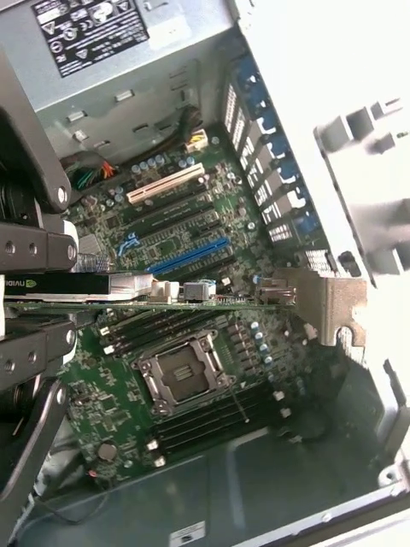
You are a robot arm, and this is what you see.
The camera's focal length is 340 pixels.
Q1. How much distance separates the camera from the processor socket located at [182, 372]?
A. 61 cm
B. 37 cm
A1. B

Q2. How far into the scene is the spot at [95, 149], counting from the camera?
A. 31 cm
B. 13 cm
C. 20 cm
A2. A

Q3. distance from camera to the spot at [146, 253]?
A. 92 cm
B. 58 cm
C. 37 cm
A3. C

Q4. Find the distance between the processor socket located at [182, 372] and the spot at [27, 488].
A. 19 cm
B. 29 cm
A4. B

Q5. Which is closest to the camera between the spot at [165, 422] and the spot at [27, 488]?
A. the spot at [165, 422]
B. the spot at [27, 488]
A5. B

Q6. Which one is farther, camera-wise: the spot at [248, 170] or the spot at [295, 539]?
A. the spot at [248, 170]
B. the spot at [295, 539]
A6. A

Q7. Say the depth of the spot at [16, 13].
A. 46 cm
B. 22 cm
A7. B

